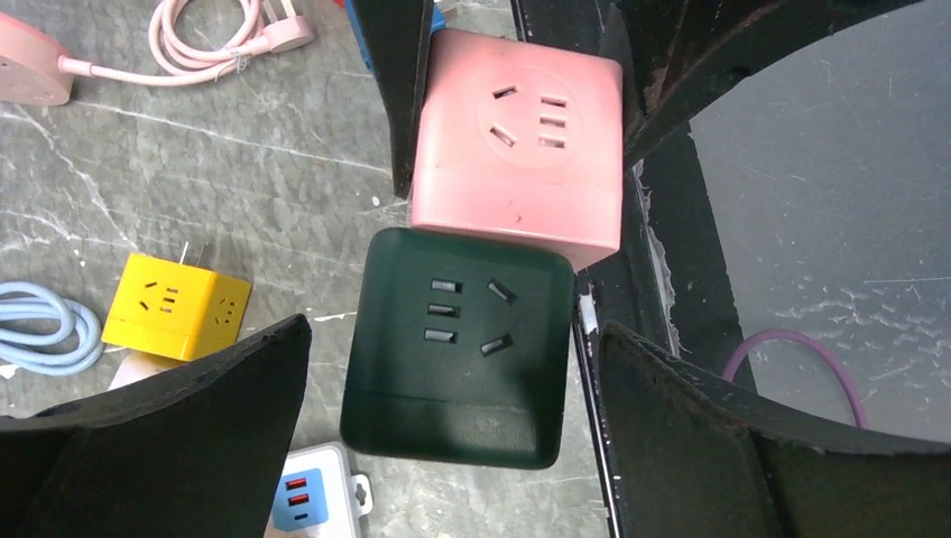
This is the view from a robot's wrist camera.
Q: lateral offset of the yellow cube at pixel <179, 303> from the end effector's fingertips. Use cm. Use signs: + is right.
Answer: -18.1
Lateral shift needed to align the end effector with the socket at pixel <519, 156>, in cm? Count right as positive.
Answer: 1.8
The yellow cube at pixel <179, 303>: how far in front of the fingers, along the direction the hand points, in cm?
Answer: 9.4
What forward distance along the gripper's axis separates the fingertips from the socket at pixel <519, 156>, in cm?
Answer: 2.7
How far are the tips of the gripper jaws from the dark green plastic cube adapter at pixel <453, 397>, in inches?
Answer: 1.4
